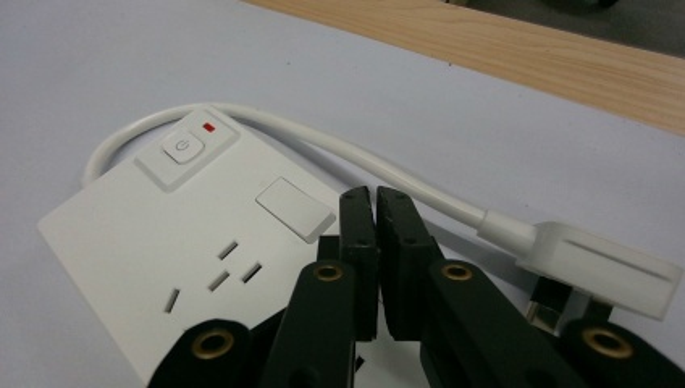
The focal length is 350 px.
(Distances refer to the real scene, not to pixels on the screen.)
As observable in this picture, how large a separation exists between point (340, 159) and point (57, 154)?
0.156 meters

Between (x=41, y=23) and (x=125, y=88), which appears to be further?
(x=41, y=23)

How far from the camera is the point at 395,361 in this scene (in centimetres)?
9.5

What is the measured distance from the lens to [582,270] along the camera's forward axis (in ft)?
0.327

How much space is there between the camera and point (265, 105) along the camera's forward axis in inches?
7.77

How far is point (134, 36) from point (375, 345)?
271mm

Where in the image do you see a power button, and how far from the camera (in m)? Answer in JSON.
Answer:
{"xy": [183, 147], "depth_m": 0.146}

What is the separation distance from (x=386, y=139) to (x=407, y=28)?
13.4 centimetres

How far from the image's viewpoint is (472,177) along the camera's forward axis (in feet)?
0.525

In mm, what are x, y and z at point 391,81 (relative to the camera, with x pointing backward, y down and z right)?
(-201, -64, 29)

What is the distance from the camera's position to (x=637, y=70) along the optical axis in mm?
222

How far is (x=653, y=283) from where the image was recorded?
9.5 cm

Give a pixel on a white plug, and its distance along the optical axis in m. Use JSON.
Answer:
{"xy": [598, 274], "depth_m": 0.098}

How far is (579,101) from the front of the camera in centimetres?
21.0

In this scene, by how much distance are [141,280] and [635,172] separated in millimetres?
205

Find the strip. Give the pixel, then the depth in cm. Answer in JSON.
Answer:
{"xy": [136, 249], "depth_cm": 12.4}

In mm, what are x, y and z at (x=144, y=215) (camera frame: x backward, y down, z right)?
(-131, 8, -74)

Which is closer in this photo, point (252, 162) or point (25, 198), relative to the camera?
point (252, 162)

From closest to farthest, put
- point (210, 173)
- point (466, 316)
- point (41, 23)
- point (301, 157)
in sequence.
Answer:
point (466, 316), point (210, 173), point (301, 157), point (41, 23)

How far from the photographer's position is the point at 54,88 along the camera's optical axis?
0.224 m
